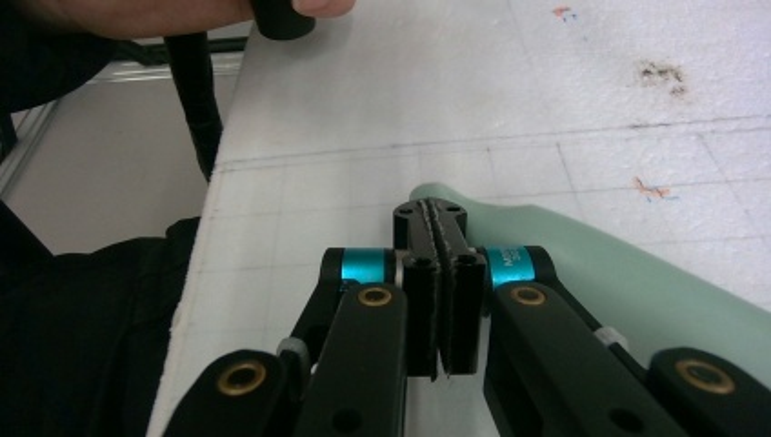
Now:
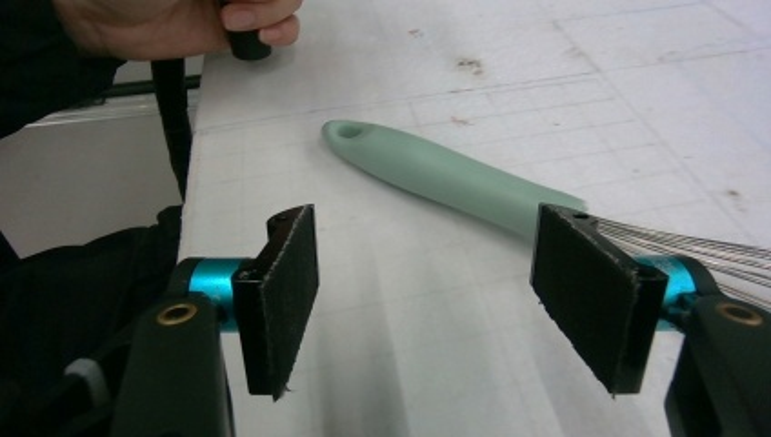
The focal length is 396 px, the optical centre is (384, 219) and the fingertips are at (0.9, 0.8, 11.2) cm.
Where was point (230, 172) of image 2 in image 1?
[256, 249]
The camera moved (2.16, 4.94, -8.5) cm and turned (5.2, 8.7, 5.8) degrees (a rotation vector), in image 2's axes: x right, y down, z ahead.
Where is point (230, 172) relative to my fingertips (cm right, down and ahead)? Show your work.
Match in image 1: (256, 249)
Lens distortion: small
Without the rotation = (256, 249) rotated by (-5.2, -8.7, -5.8) degrees = (189, 306)
Parallax in y = 306 - 172 = 134 px
Pixels from centre = 306 - 219 = 87 px
Depth = (focal length × move down - pixels from centre × move ahead) / parallax = (396 × 4.94 - 87 × (-8.5)) / 134 = (1956.24 - (-739.5)) / 134 = 2695.74 / 134 = 20.1 cm
Right of the camera = (x - centre x) × depth / focal length = (230 - 384) × 20.1 / 396 = -7.8 cm
Down from the camera = (y - centre y) × depth / focal length = (172 - 219) × 20.1 / 396 = -2.4 cm
From the fingertips = (right, down, depth) - fingertips = (-7.8, -2.4, 20.1) - (0.9, 0.8, 11.2) = (-8.7, -3.2, 8.9) cm
Between the fingers? no
